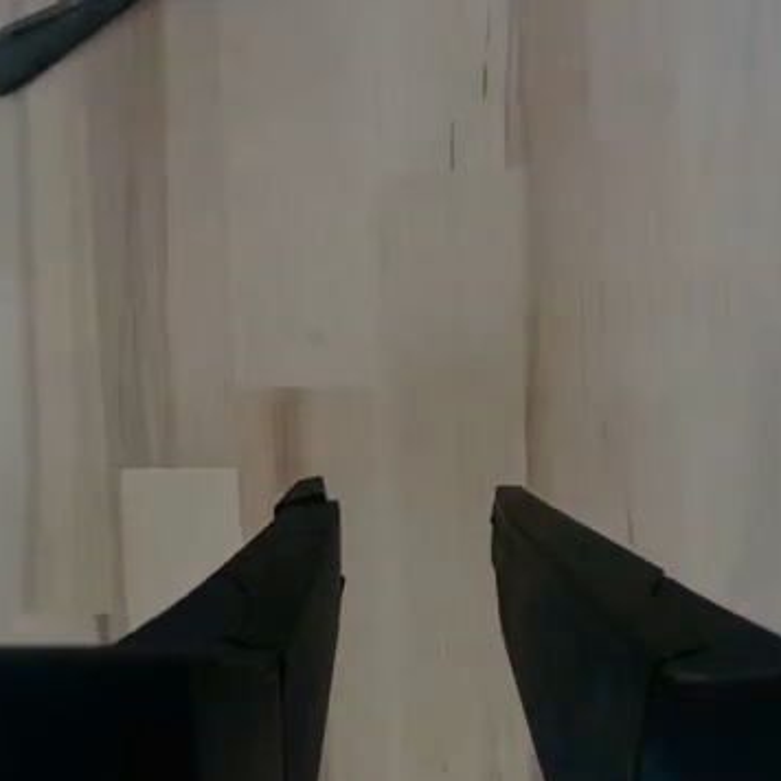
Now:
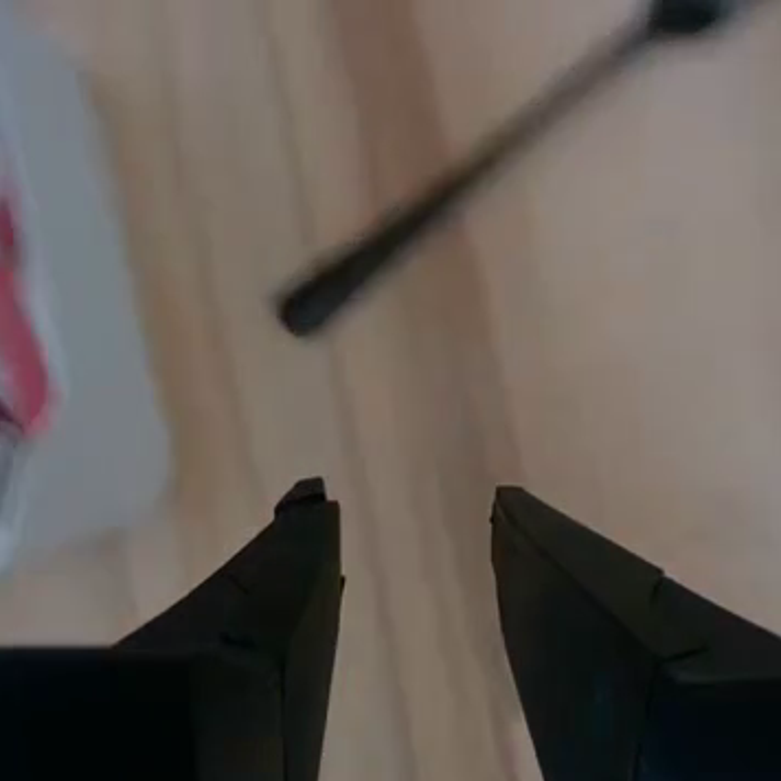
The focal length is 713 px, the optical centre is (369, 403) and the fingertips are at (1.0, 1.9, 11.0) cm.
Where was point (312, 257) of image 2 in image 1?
[15, 21]
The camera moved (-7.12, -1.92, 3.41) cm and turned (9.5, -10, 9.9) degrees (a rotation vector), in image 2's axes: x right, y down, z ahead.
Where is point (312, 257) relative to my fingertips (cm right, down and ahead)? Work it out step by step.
Same point in image 1: (15, 21)
Lens distortion: small
Without the rotation = (15, 21) rotated by (-9.5, 10, -9.9) degrees = (133, 228)
Disparity in x = 133 − 312 = -179 px
Pixels from centre = 133 − 369 = -236 px
Depth = (focal length × move right − pixels from centre × move ahead) / disparity = (713 × (-7.12) − (-236) × 3.41) / (-179) = (-5076.56 − (-804.76)) / (-179) = -4271.8 / (-179) = 23.9 cm
Right of the camera = (x − centre x) × depth / focal length = (312 − 369) × 23.9 / 713 = -1.9 cm
Down from the camera = (y − centre y) × depth / focal length = (257 − 403) × 23.9 / 713 = -4.9 cm
From the fingertips = (right, down, depth) − fingertips = (-1.9, -4.9, 23.9) − (1.0, 1.9, 11.0) = (-2.9, -6.8, 12.9) cm
Would the fingertips close on that exact spot? no
